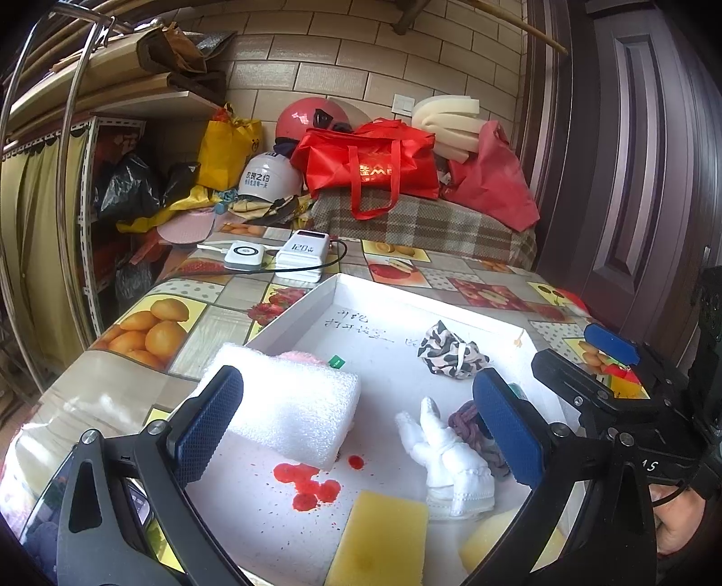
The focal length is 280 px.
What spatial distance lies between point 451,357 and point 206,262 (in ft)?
1.224

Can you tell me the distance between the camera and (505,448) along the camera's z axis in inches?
2.87

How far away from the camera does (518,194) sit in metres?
0.717

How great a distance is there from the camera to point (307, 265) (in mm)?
397

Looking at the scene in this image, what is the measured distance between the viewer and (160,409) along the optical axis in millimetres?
154

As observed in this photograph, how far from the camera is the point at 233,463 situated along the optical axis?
0.453 feet

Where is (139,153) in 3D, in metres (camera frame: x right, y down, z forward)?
(-0.748, -0.488, 0.640)

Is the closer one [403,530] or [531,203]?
[403,530]

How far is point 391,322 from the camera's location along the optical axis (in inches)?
13.19

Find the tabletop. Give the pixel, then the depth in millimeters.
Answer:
(149, 325), 226 millimeters

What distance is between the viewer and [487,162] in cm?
70.3

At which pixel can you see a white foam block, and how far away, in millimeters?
(289, 399), 138 millimeters

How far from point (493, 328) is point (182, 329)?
0.348 metres

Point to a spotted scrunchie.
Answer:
(451, 354)

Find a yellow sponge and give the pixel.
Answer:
(379,541)

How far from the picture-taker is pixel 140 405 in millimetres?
148

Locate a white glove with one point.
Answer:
(451,455)

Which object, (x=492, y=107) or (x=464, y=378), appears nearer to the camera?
(x=464, y=378)

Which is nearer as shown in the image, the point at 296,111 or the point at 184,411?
the point at 184,411

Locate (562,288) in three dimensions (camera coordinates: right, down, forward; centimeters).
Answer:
(80.0, -2.6, 87.0)

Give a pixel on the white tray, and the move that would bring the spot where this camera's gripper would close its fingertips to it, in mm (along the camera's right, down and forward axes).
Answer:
[316,295], offset (-44, -34, 168)

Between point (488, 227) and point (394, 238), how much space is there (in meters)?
0.298

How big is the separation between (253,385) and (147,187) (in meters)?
0.852
